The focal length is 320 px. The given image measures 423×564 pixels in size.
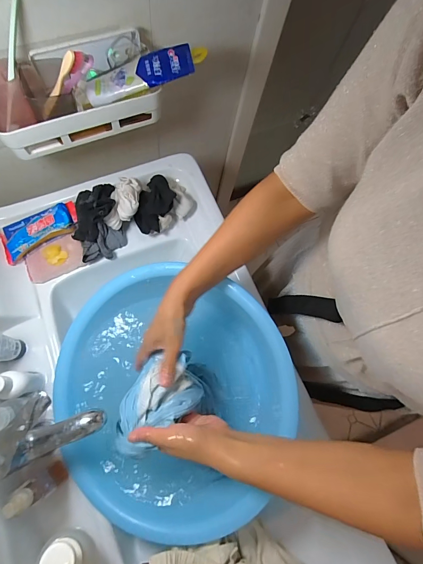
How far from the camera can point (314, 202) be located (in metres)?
0.373

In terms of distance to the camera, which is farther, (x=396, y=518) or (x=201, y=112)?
(x=201, y=112)

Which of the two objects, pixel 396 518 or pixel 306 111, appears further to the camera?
pixel 306 111

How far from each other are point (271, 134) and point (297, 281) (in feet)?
2.614

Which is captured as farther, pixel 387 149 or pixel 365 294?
pixel 365 294

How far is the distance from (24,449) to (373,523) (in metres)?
0.395

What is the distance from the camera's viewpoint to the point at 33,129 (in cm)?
41.6

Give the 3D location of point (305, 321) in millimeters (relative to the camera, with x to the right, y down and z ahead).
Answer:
(147, 59, 521)

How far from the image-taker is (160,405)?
442mm

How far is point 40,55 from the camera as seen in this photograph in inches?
16.19

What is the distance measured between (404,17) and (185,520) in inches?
23.07

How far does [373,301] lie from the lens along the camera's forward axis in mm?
282

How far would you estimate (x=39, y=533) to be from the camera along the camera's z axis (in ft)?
1.539

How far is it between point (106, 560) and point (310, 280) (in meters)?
0.500

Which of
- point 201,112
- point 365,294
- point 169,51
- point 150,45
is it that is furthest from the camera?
point 201,112

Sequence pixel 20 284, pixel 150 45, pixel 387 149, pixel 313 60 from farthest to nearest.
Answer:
pixel 313 60
pixel 20 284
pixel 150 45
pixel 387 149

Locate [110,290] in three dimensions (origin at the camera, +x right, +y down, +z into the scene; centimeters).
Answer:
(-17.0, 1.1, 52.7)

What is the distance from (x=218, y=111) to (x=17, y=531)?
2.734 feet

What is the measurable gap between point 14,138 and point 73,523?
56.8 cm

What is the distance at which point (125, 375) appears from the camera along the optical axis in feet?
1.819

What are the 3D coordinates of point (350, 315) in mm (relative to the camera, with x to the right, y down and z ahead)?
(132, 29, 317)

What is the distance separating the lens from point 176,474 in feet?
1.716

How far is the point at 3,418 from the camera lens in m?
0.423
